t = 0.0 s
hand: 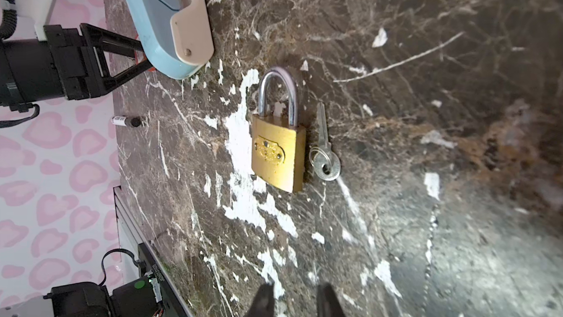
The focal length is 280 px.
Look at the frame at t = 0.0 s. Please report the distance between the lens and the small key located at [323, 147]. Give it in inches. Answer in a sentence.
It's about 6.7 in away.
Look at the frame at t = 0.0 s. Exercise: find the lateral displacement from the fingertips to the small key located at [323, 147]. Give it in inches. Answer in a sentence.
It's 0.8 in right.
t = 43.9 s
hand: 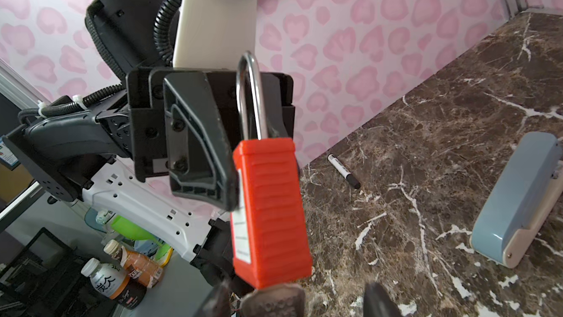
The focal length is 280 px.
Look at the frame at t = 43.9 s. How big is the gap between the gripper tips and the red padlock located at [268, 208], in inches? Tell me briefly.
Something like 1.2 in.
